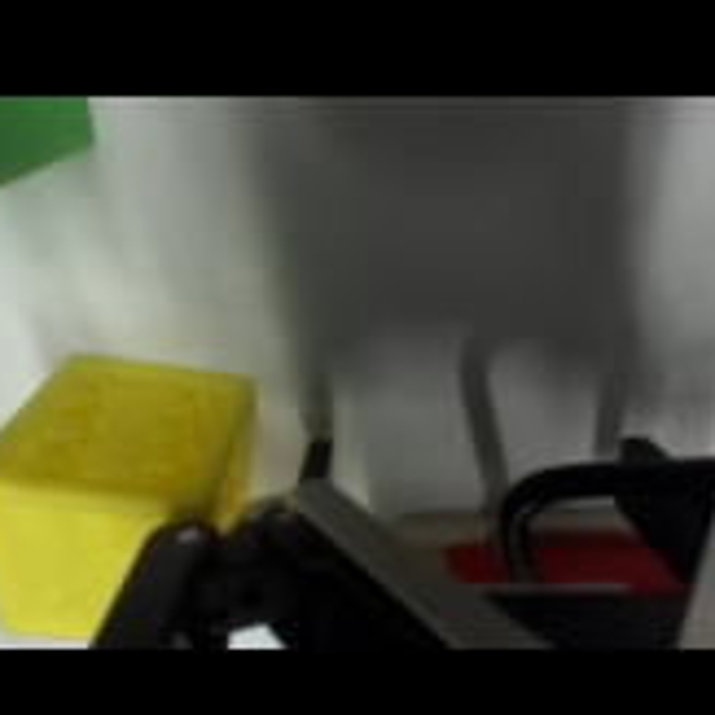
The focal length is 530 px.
Could you figure out which of point (116, 247) and point (164, 607) is farther away?
point (116, 247)
Could you figure out which of point (537, 449) and point (256, 524) is farther away?
point (537, 449)
Could you figure out which of point (712, 449) and point (432, 182) is farther away?
point (712, 449)
please estimate depth for point (405, 515)
(Unit: inches)
7.5
What's the 3D distance point (537, 449) to point (256, 524)? (Unit: inches)
4.1
Checking: how far is point (405, 515) from point (432, 182)? (Unit: inches)
4.6
